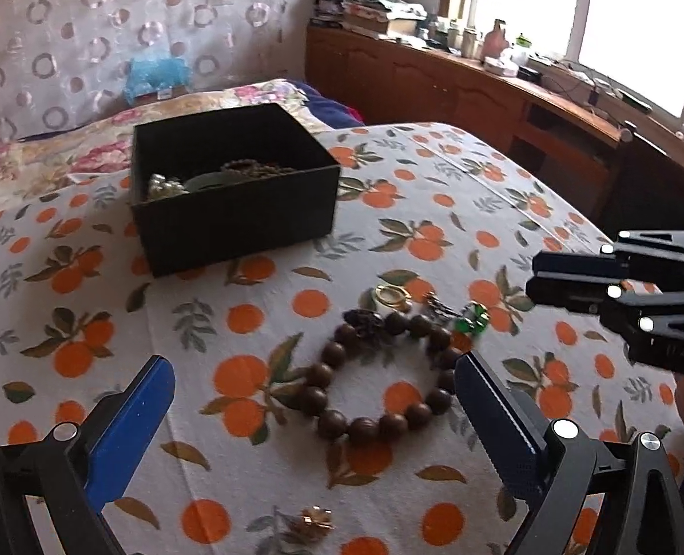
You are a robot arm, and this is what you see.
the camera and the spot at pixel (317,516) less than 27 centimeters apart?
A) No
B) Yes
B
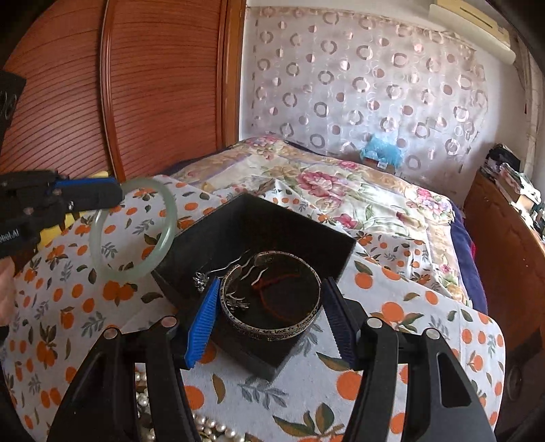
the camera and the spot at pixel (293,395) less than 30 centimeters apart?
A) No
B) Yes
B
